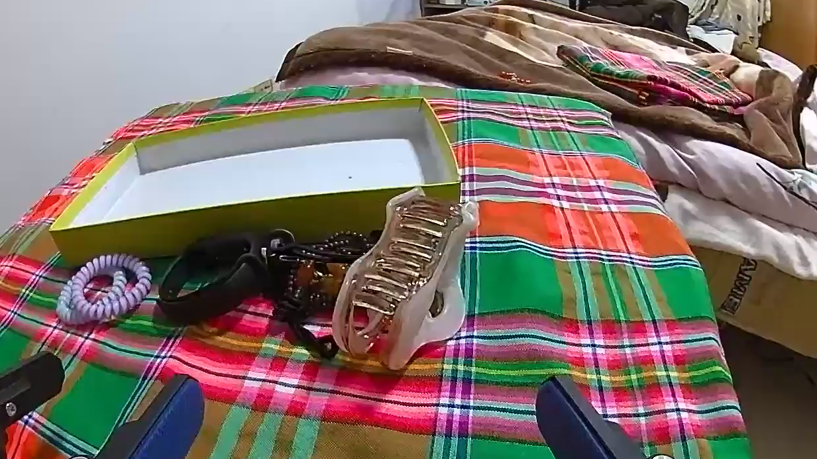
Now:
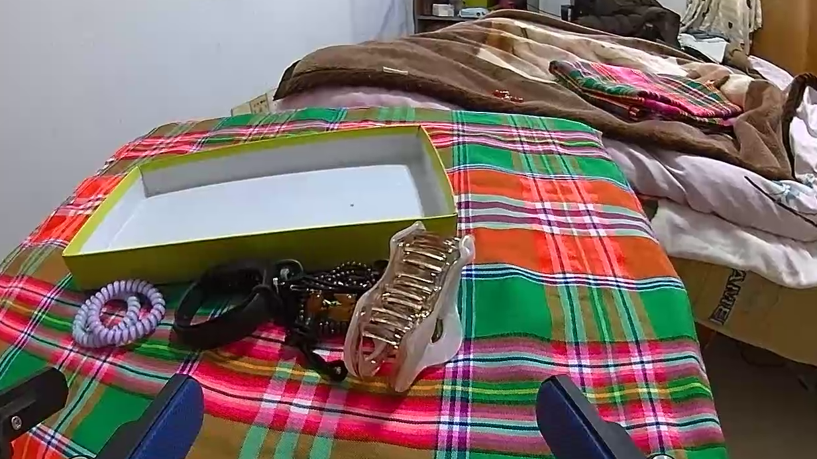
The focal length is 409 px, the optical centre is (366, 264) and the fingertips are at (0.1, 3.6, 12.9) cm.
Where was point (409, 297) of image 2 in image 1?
[405, 264]
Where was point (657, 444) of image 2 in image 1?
[678, 433]
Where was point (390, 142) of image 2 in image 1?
[392, 115]
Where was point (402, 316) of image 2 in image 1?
[398, 283]
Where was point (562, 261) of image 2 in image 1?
[572, 236]
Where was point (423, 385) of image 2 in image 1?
[421, 363]
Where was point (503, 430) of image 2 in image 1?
[510, 415]
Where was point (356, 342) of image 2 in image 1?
[346, 312]
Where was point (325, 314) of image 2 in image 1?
[316, 287]
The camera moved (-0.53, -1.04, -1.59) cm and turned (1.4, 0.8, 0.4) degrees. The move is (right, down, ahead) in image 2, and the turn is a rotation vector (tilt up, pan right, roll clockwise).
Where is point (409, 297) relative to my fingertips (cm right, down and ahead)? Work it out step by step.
Match in image 1: (405, 264)
Lens distortion: small
Corrected for the turn = (405, 264) rotated by (-1.4, -0.8, -0.4) degrees = (399, 274)
Parallax in y = 274 − 297 = -23 px
Pixels from centre = 274 − 264 = 10 px
Depth = (focal length × move down − pixels from centre × move ahead) ÷ parallax = (409 × (-1.04) − 10 × (-1.59)) ÷ (-23) = (-425.36 − (-15.9)) ÷ (-23) = -409.46 ÷ (-23) = 17.8 cm
Right of the camera = (x − centre x) × depth ÷ focal length = (409 − 366) × 17.8 ÷ 409 = 1.9 cm
Down from the camera = (y − centre y) × depth ÷ focal length = (297 − 264) × 17.8 ÷ 409 = 1.4 cm
From the fingertips = (right, down, depth) − fingertips = (1.9, 1.4, 17.8) − (0.1, 3.6, 12.9) = (1.8, -2.2, 4.9) cm
Between the fingers? no
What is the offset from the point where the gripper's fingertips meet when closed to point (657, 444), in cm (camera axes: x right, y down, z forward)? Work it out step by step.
Match in image 1: (678, 433)
Lens distortion: too large to triangulate
Depth by eye ≈ 13.5 cm
Right of the camera ≈ 13.0 cm
Down from the camera ≈ 8.1 cm
From the fingertips = (right, down, depth) − fingertips = (13.0, 8.1, 13.5) − (0.1, 3.6, 12.9) = (12.9, 4.5, 0.6) cm
Between the fingers? no
